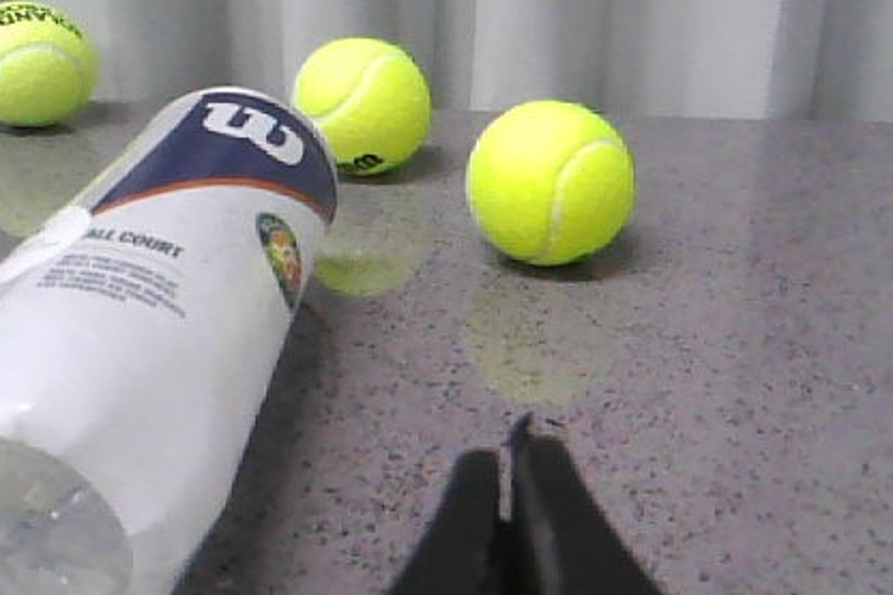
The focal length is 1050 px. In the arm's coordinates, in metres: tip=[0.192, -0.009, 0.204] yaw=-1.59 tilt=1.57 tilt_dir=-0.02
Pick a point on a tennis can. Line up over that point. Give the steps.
Tennis can: at (104, 389)
Going straight down, the gripper lands: below the image
Error right in the image ~ -0.079 m
Error up in the image ~ 0.083 m
Image right, in the arm's axes = (cos(yaw), sin(yaw)) = (cos(-1.59), sin(-1.59)) = (-0.019, -1.000)
Image up, in the arm's axes = (-sin(yaw), cos(yaw)) = (1.000, -0.019)
Move = error right * image right + error up * image up = -0.079 * (-0.019, -1.000) + 0.083 * (1.000, -0.019) = (0.085, 0.077) m
Target = tip + move = (0.192, -0.009) + (0.085, 0.077) = (0.277, 0.068) m
Distance to move = sqrt(0.085**2 + 0.077**2) = 0.115 m
Lined up before moving (within 0.02 m)? 0.115 >= 0.02, so no
